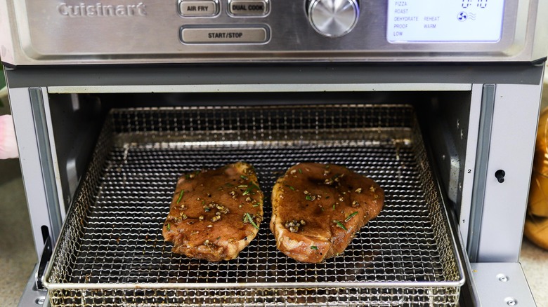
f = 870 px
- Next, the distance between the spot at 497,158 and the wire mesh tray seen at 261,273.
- Somewhere around 18.2 cm.
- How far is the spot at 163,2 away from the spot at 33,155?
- My estimate is 14.7 cm.
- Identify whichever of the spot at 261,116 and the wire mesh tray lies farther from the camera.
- That's the spot at 261,116.
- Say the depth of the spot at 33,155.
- Approximately 59.7 cm.
